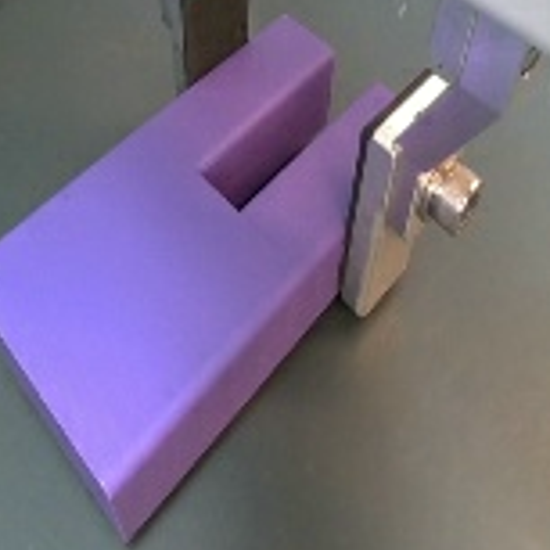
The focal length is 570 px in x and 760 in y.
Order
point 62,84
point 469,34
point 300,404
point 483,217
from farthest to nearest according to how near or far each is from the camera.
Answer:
1. point 62,84
2. point 483,217
3. point 300,404
4. point 469,34

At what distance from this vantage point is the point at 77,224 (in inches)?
5.04

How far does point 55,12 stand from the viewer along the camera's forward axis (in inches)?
7.88

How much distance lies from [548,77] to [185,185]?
13.0 centimetres

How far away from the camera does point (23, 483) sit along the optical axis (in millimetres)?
116

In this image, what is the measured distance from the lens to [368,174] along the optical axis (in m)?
0.12

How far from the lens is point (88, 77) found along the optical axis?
0.18 metres

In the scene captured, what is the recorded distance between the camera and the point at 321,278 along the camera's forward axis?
0.13 m

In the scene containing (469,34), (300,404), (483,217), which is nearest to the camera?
(469,34)

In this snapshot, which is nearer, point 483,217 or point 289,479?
point 289,479

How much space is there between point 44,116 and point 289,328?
0.10 meters

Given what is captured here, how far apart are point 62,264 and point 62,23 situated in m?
0.10

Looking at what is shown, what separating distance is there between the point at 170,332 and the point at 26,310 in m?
0.03

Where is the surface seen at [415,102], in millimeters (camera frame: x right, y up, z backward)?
(28, 26, -116)

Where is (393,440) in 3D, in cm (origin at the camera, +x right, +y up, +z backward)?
(2.6, -2.8, -12.6)

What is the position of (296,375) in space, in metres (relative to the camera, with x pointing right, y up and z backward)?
(0.005, -0.018, -0.133)

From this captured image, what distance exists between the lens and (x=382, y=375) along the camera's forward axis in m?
0.13

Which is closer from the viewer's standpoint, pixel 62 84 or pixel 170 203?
pixel 170 203

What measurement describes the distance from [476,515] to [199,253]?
2.87 inches

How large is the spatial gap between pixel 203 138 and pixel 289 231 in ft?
0.10

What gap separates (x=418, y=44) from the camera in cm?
19.9

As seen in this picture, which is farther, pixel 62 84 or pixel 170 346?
pixel 62 84

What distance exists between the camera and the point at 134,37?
0.637 ft
